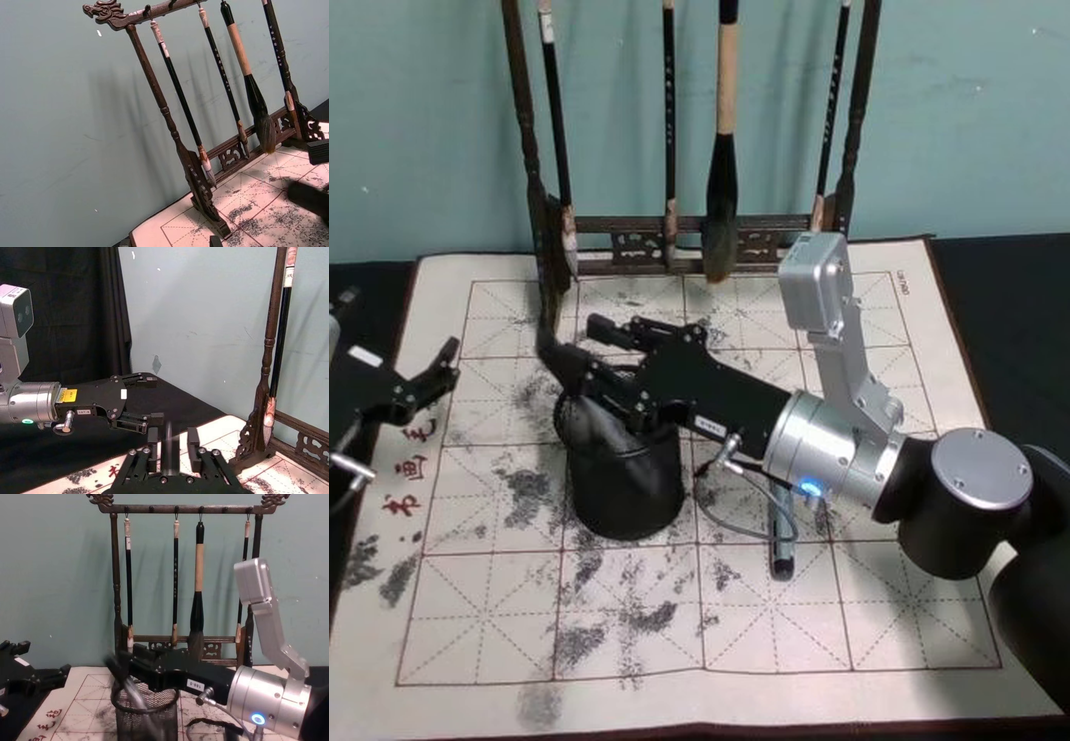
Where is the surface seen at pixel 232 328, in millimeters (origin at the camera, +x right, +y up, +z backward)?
(150, 93, -439)

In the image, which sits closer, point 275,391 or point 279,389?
point 275,391

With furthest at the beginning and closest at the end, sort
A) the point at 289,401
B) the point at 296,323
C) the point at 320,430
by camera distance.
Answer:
the point at 289,401 → the point at 296,323 → the point at 320,430

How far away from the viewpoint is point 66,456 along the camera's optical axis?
1.183 feet

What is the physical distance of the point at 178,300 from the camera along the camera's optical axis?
0.567 m

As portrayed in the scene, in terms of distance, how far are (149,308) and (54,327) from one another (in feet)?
1.167

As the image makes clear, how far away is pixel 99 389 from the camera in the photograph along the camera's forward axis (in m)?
0.301

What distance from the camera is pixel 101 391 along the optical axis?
298 millimetres

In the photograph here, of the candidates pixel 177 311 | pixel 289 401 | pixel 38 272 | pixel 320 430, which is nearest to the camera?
pixel 320 430

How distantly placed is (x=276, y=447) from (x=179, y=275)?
462 millimetres

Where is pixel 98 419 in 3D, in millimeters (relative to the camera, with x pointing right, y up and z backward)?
(-152, -115, -473)

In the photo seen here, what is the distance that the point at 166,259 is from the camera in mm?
578

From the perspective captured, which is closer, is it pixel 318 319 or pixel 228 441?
pixel 318 319

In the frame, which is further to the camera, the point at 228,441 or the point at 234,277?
the point at 234,277

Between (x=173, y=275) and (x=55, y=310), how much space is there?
45.3 centimetres

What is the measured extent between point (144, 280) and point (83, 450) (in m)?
0.570

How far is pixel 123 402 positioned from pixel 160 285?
1.510 ft

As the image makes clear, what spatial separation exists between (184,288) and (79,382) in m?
0.563

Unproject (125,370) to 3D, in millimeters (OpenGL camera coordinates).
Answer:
(-171, 2, -906)

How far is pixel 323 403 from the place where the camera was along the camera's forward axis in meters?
0.314

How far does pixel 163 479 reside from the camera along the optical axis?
0.105m

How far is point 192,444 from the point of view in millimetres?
145

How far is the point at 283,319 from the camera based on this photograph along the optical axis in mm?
228
